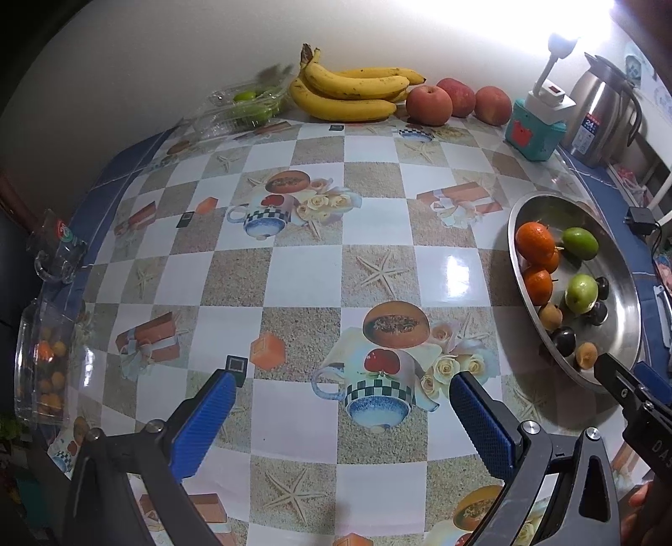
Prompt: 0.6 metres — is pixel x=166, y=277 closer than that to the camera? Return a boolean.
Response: True

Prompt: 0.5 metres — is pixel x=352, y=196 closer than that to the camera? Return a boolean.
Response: True

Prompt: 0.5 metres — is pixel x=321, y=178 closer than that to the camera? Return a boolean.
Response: True

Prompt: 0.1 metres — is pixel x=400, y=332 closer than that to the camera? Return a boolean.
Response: False

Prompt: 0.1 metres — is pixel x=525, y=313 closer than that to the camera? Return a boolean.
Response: False

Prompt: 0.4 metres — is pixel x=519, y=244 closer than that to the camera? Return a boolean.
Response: True

